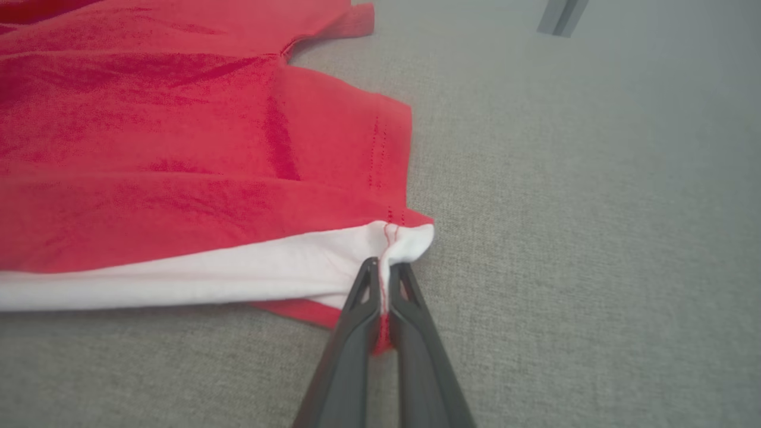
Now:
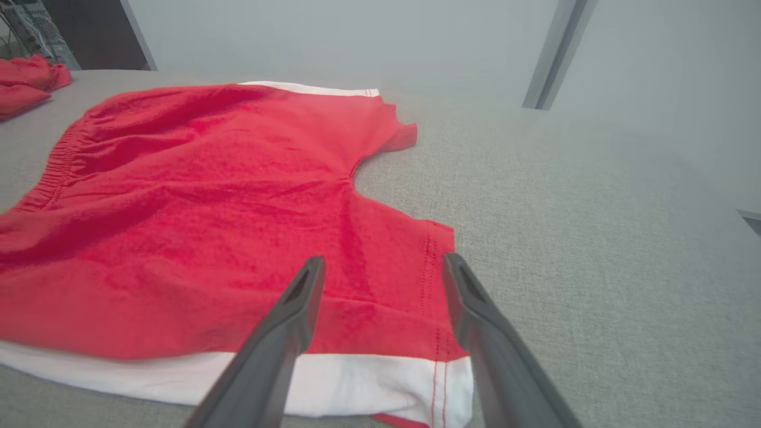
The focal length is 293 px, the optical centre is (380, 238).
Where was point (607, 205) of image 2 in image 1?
[654, 170]
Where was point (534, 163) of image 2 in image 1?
[552, 104]
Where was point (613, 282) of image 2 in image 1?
[662, 296]
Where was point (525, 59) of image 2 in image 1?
out of view
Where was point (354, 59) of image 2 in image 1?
out of view
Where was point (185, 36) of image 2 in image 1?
out of view
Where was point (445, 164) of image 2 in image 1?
[420, 102]
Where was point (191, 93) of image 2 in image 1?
out of view
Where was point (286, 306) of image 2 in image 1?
on the gripper
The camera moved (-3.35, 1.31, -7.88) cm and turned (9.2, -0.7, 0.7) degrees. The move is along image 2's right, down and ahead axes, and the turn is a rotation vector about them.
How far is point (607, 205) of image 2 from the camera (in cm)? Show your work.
In image 1: (654, 170)
Lens distortion: too large to triangulate
Depth ~ 24.5 cm
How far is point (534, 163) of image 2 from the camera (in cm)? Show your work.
In image 1: (552, 104)
Lens distortion: small
With the camera's turn undone = (552, 104) rotated by (-9.2, 0.7, -0.7) degrees = (545, 155)
Parallax in x = 545 - 534 = 11 px
Pixels from centre = 545 - 380 = 165 px
Depth = (focal length * move right - pixels from centre * move ahead) / parallax = (293 * (-3.35) - 165 * (-7.88)) / 11 = (-981.55 - (-1300.2)) / 11 = 318.65 / 11 = 29.0 cm
